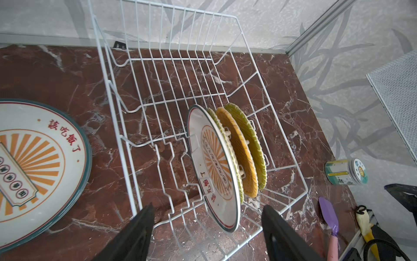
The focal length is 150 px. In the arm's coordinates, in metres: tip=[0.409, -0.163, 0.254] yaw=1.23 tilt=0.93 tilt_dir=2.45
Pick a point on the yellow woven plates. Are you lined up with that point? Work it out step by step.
Yellow woven plates: pixel (243, 154)
Where the gripper would land if lowered vertically: (159, 200)
Gap right in the image ≈ 0.099 m
Gap up in the image ≈ 0.064 m
Image right, in the arm's axes = (cos(yaw), sin(yaw)) = (cos(1.23), sin(1.23)) = (0.334, 0.942)
Image up, in the arm's axes = (-sin(yaw), cos(yaw)) = (-0.942, 0.334)
Move = gap right × image right + gap up × image up = 0.099 × (0.334, 0.942) + 0.064 × (-0.942, 0.334) = (-0.027, 0.115) m
Goal = tip + move = (0.409, -0.163) + (-0.027, 0.115) = (0.382, -0.048) m
Distance to move = √((-0.027)² + 0.115²) = 0.118 m
Lined up (within 0.02 m)? 0.118 ≥ 0.02, so no
